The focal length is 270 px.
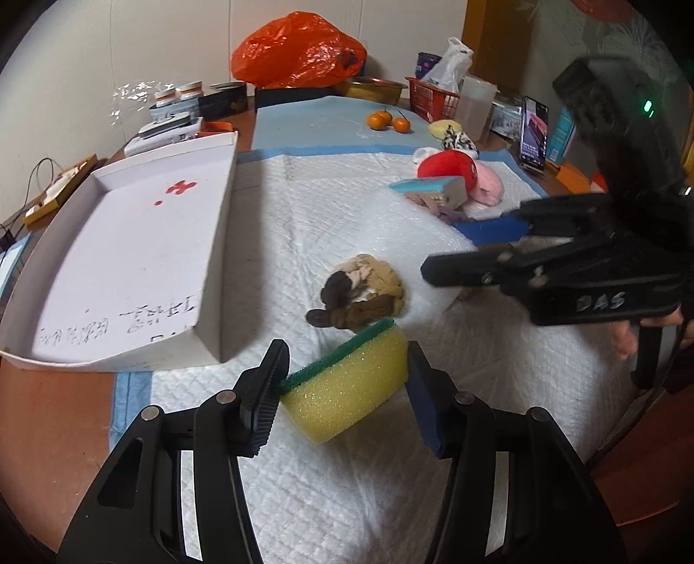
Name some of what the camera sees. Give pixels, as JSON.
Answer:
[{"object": "shallow white cardboard tray", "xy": [216, 242]}, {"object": "braided rope knot", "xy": [362, 293]}, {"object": "orange plastic bag", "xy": [299, 50]}]

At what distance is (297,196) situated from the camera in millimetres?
262

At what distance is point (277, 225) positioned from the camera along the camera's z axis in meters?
0.228

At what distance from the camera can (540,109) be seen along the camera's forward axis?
14.37 inches

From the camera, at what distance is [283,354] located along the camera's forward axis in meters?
0.104

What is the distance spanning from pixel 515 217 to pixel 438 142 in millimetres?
379

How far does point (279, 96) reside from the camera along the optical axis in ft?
1.532

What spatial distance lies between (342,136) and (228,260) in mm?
314

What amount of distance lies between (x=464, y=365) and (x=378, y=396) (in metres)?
0.085

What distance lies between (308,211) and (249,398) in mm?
201

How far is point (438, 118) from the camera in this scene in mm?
507

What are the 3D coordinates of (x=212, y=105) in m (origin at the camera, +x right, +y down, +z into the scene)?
(-0.282, -0.384, 0.429)

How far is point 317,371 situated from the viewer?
9.5cm

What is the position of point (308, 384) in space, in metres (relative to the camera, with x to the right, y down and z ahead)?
(-0.013, 0.036, 0.090)

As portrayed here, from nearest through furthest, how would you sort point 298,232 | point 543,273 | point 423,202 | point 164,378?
point 543,273, point 164,378, point 423,202, point 298,232

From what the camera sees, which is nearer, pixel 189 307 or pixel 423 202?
pixel 189 307

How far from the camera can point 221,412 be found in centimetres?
6.5
